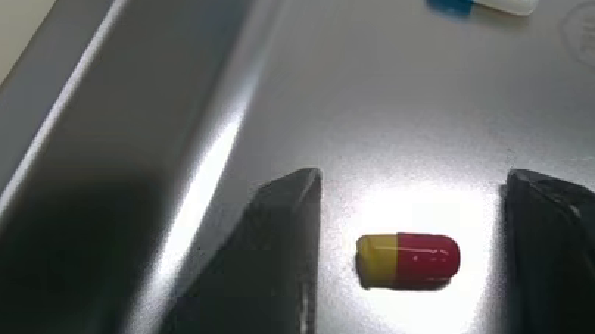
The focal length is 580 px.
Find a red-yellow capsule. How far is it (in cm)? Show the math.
Position in the image: (402, 261)
Edge pixels: (357, 261), (458, 261)
Size in pixels = 458 - 357 = 101 px
Real size ≈ 1.6 cm
Distance from the camera = focal length * real size / size in pixels = 580 * 1.6 / 101 = 9.2 cm
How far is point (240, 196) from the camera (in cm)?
10.1
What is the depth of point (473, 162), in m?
0.106
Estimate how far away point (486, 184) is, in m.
0.104
